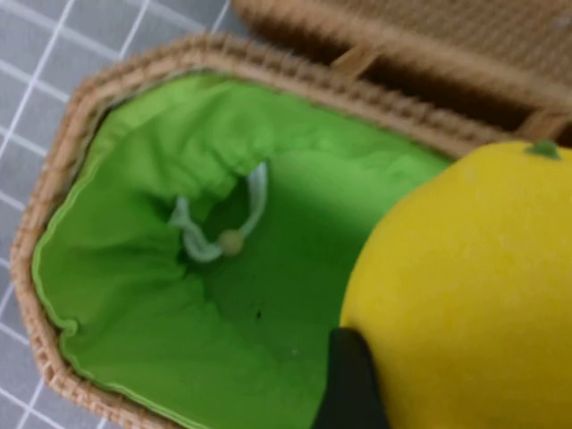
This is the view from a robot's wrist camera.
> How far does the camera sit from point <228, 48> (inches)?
8.5 inches
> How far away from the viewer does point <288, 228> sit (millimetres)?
311 millimetres
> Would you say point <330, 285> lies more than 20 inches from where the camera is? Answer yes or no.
no
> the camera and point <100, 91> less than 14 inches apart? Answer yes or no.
yes
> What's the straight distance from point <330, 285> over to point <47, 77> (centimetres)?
21.6 centimetres
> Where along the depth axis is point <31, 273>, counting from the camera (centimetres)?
22.7 centimetres
